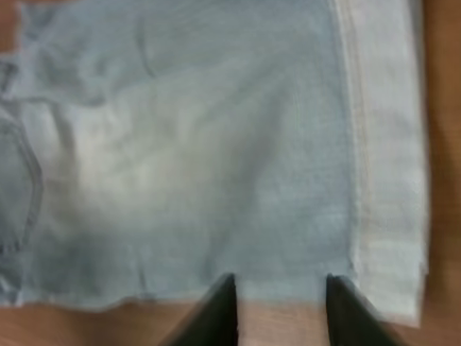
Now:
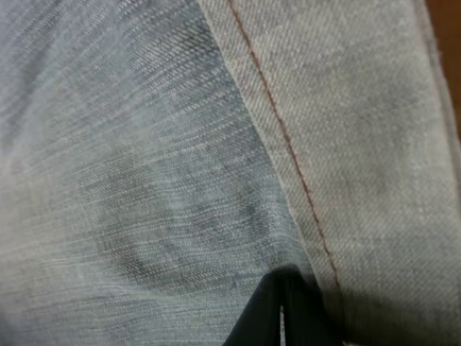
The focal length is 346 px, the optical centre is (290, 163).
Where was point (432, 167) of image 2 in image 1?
[421, 220]
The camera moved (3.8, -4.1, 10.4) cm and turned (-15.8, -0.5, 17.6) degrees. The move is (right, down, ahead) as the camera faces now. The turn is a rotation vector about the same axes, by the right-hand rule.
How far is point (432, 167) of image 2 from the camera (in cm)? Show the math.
Same point in image 1: (421, 220)
Lens distortion: small
With the camera's turn undone = (421, 220) rotated by (15.8, 0.5, -17.6) degrees = (422, 82)
Disparity in y = 82 - 167 = -85 px
Pixels from centre = 82 - 163 = -81 px
Depth = (focal length * move down - pixels from centre * move ahead) / disparity = (346 * (-4.1) - (-81) * 10.4) / (-85) = (-1418.6 - (-842.4)) / (-85) = -576.2 / (-85) = 6.8 cm
